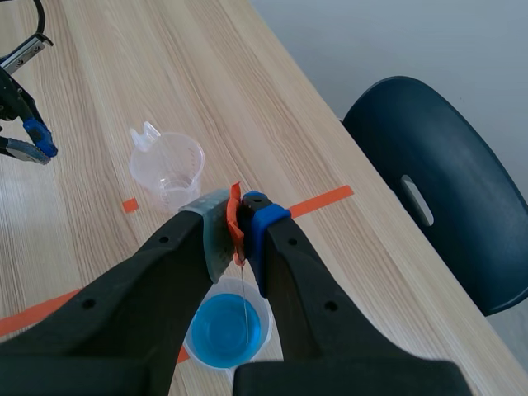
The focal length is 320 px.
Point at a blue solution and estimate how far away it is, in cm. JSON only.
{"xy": [219, 322], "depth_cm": 38.3}
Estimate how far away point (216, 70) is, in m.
0.632
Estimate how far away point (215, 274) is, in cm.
11.5
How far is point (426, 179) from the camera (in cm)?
56.8
